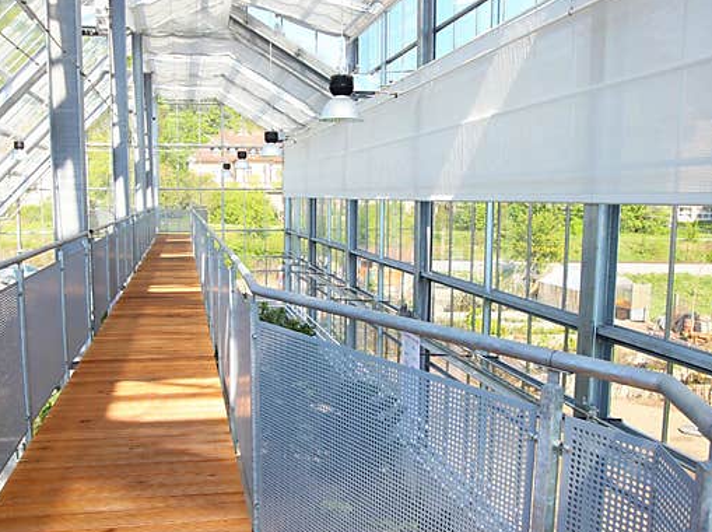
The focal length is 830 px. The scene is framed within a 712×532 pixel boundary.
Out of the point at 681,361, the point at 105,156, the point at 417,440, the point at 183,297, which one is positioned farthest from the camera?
the point at 105,156

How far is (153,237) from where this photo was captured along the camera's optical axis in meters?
26.0

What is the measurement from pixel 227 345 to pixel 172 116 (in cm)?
3437

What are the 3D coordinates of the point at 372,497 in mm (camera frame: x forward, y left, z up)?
(2876, -59, -816)

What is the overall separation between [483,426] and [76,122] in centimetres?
870

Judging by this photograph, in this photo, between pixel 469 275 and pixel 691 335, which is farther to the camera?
pixel 469 275

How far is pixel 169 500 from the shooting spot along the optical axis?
13.9 feet

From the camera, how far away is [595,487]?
1964 mm

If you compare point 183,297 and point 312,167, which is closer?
point 183,297

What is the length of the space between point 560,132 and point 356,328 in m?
12.3

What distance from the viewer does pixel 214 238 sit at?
756 cm

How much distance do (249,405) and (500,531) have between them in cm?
192

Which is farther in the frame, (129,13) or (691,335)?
(129,13)

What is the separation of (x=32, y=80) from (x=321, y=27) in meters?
8.10

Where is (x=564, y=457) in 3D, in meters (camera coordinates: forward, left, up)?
(2.06, -0.52, -0.48)

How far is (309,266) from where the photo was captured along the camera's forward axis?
27329mm

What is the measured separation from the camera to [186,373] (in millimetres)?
7202

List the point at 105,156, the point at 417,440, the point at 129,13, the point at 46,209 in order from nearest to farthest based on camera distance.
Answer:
the point at 417,440, the point at 129,13, the point at 46,209, the point at 105,156

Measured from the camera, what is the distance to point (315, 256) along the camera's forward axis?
1158 inches

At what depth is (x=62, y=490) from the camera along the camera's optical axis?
14.3 ft

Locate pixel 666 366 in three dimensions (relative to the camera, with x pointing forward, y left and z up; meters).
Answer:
(7.36, -2.71, -0.88)

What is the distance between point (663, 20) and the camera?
7.12 m

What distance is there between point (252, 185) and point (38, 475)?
33.5 meters
